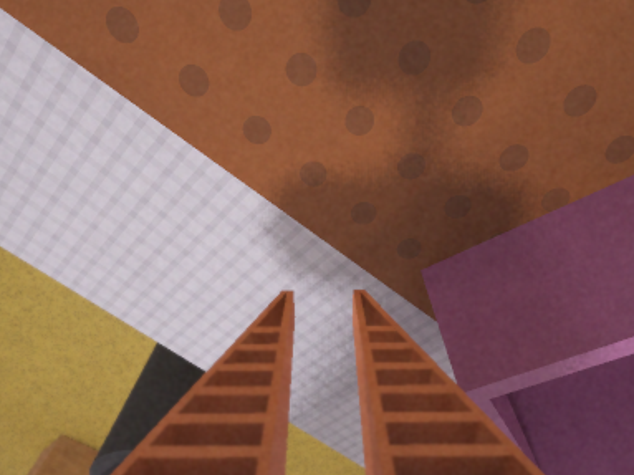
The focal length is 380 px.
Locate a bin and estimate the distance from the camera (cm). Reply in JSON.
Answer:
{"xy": [600, 308], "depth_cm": 11.9}

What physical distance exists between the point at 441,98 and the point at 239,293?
0.13m

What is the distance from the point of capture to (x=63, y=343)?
118.9 centimetres

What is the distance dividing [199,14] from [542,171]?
14.4 cm

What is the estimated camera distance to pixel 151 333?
21.5 centimetres

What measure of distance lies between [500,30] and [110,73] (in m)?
0.14

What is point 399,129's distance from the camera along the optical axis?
0.483ft

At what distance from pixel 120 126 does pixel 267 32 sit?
7.1 cm

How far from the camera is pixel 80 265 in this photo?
0.19 meters

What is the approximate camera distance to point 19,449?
1529mm

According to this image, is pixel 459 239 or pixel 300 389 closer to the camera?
pixel 459 239

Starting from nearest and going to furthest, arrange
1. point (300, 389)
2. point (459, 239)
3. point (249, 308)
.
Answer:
1. point (459, 239)
2. point (249, 308)
3. point (300, 389)

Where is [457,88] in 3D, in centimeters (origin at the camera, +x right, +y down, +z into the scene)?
(5.2, -5.5, 13.8)

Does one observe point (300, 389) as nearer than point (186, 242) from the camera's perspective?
No

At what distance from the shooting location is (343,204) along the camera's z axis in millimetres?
165

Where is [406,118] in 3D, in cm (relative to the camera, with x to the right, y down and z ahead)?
(3.5, -4.6, 14.5)

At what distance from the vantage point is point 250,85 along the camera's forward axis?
5.55 inches

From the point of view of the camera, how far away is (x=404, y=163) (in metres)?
0.15
